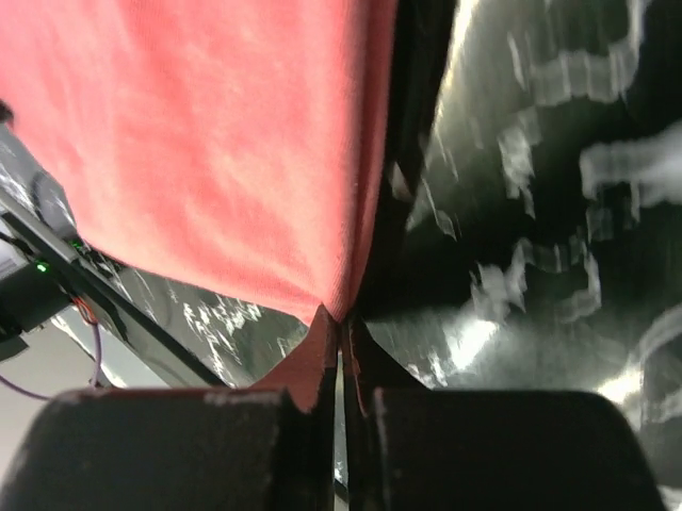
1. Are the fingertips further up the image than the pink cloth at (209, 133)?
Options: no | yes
no
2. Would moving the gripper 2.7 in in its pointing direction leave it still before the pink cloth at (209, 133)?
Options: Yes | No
No
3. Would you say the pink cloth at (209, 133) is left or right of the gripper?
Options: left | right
left
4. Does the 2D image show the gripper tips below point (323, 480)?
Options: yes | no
no
